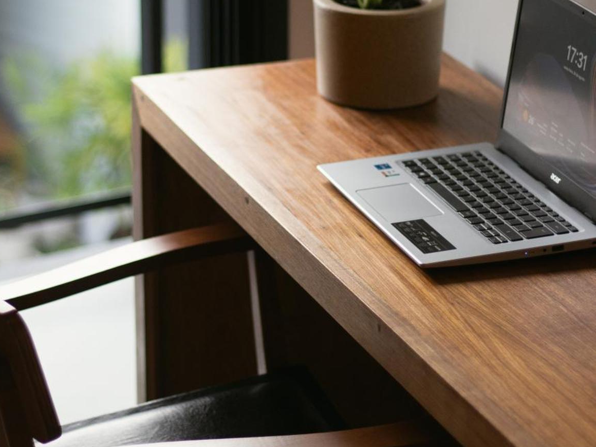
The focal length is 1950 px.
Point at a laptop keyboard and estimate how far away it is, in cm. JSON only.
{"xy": [488, 196], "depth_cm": 204.4}
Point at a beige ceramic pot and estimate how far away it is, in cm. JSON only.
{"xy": [378, 49], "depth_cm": 225.9}
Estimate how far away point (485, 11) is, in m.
2.422
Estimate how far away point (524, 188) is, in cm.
205.9
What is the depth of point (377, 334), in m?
1.862
